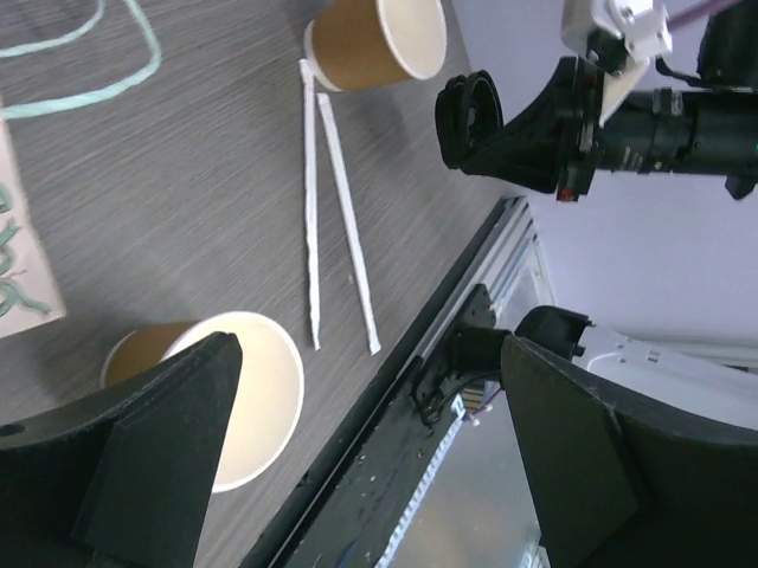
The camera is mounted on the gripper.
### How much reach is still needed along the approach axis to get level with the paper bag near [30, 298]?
Estimated 1.6 cm.

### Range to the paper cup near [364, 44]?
Approximately 34.1 cm.

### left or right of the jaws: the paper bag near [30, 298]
Left for the paper bag near [30, 298].

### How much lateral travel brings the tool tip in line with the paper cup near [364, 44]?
0.6 cm left, approximately.

